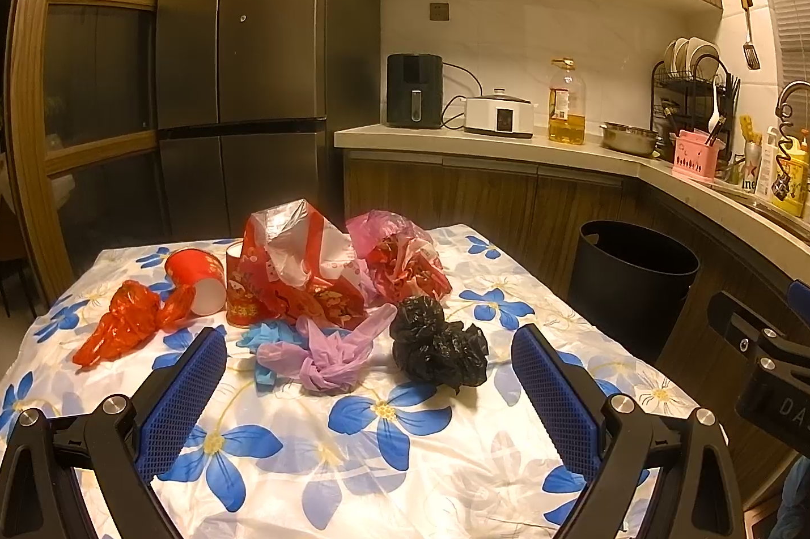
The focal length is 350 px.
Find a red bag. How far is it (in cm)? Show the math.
Position in the image: (298, 261)
Opposite edges: (248, 283), (355, 256)
Span in pixels = √((355 - 248)² + (283 - 256)²) = 110 px
Actual span ≈ 10.9 cm
Distance = focal length · actual span / span in pixels = 350 · 10.9 / 110 = 34.7 cm
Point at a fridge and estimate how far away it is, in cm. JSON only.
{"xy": [270, 31], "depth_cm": 88.5}
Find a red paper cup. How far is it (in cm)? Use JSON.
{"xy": [194, 266], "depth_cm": 38.5}
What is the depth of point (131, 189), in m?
1.172
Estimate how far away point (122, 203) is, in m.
1.131
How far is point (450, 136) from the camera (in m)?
1.020
